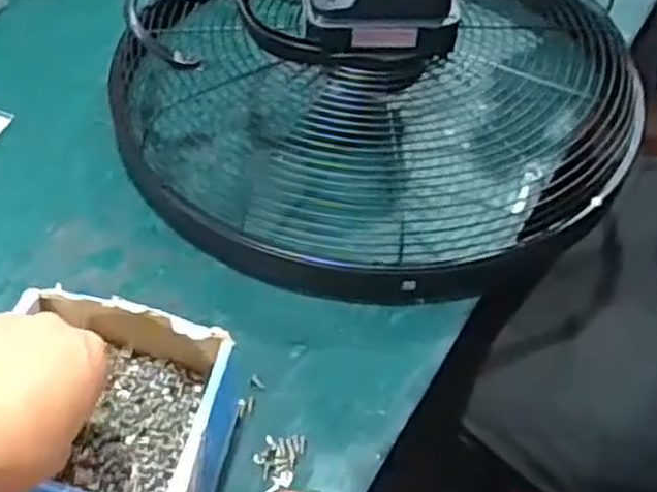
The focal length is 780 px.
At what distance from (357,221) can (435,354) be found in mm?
124

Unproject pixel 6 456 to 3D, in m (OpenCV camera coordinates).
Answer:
(-0.132, 0.086, 0.313)

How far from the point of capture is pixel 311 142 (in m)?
0.659

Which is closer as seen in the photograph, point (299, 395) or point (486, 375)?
point (299, 395)

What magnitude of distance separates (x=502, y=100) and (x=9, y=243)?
43.1 centimetres

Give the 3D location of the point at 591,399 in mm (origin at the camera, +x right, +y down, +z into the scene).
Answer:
(195, 115, 606)

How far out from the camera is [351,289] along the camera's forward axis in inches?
21.75

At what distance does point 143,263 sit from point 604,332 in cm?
37.8

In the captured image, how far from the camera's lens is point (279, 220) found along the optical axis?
59.5 cm

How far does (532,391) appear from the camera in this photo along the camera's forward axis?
615mm

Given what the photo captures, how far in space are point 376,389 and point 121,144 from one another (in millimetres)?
293

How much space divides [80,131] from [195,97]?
0.104 metres

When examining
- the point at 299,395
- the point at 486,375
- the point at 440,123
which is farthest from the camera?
the point at 440,123

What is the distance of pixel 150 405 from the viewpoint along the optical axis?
1.519 feet

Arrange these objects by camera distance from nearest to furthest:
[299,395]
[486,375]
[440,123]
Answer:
[299,395] < [486,375] < [440,123]

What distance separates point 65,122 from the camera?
2.156ft

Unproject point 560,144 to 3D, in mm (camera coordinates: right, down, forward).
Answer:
(191, -85, 667)

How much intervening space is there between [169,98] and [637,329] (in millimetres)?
440

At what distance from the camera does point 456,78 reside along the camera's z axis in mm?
713

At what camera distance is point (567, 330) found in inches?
26.08

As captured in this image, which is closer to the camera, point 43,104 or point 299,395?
point 299,395

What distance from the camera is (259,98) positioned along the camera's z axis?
0.684 m
